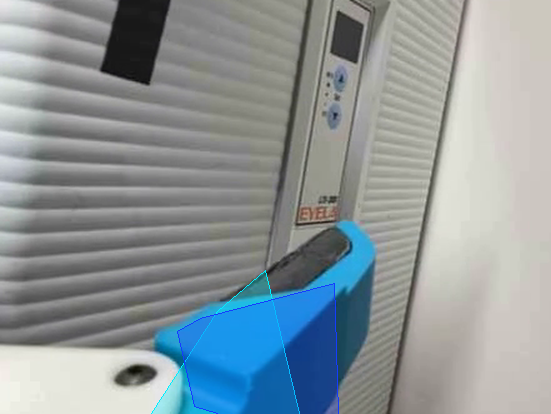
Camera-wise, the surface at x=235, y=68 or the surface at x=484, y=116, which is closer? the surface at x=235, y=68
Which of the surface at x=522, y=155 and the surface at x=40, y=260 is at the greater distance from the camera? the surface at x=522, y=155
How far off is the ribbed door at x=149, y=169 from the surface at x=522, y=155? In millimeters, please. ~216 millimeters
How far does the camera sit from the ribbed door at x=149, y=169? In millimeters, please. ~184 millimeters
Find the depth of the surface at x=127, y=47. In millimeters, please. ~170 millimeters
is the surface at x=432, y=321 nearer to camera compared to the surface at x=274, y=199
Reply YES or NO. NO
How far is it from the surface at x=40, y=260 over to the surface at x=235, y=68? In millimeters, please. ~90 millimeters
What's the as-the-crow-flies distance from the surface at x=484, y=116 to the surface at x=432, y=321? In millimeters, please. ~127 millimeters
